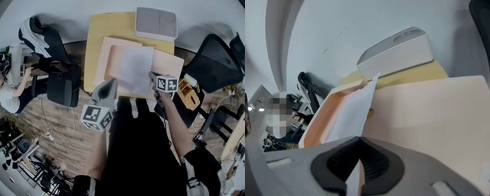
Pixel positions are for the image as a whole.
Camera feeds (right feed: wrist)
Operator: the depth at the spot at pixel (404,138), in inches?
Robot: Approx. 4.9 in.
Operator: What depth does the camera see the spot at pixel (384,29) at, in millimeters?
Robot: Approx. 309 mm.
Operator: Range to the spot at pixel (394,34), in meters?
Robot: Approx. 0.314 m.
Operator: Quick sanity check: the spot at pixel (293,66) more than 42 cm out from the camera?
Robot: Yes.
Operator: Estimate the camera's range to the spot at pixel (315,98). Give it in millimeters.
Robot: Approx. 644 mm.
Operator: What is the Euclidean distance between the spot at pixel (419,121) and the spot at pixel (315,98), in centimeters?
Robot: Approx. 79.2 cm.
